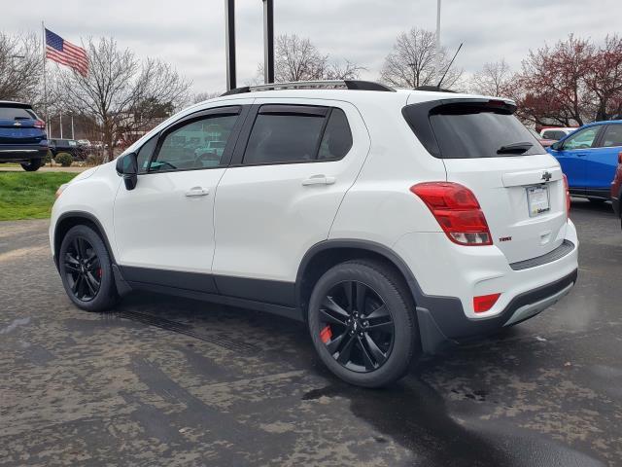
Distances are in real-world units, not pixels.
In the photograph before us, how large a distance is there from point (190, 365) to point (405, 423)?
1492mm

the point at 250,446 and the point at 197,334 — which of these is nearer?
the point at 250,446

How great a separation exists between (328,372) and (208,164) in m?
1.61

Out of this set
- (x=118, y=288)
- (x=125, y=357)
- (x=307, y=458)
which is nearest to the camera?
(x=307, y=458)

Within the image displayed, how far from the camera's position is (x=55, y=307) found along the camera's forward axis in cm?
540

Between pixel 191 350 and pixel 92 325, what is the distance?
1073 millimetres

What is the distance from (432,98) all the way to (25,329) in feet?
11.2

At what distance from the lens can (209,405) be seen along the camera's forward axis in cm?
336

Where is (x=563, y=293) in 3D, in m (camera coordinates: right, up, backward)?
(1.52, -0.36, -3.80)

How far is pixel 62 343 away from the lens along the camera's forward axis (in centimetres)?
441

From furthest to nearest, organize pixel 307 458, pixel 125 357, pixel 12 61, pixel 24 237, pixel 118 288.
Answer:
1. pixel 12 61
2. pixel 24 237
3. pixel 118 288
4. pixel 125 357
5. pixel 307 458

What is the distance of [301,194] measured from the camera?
3.71 metres

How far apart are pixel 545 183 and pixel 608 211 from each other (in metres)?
9.20

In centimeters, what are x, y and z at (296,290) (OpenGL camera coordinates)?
(-8, -34, -379)

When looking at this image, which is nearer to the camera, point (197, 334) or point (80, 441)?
point (80, 441)

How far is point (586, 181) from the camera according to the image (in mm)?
11672

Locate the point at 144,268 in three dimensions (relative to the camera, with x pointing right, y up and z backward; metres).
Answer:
(-1.24, -0.26, -4.72)

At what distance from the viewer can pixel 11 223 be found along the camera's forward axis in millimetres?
11008

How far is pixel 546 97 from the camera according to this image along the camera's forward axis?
3684 cm

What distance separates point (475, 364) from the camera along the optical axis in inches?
157

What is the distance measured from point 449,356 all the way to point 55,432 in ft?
7.89

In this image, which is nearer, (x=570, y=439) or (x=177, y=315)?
(x=570, y=439)

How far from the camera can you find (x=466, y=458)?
280 centimetres
